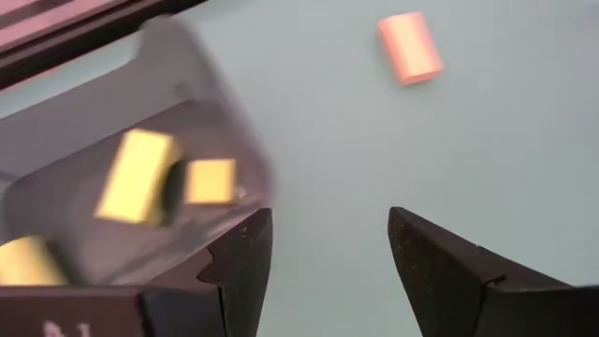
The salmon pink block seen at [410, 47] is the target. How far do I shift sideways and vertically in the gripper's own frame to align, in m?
It's 0.083 m right and 0.067 m up.
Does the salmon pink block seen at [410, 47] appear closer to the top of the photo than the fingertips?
Yes.
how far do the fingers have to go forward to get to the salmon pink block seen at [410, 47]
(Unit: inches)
Roughly 7.3 in ahead of the tips.
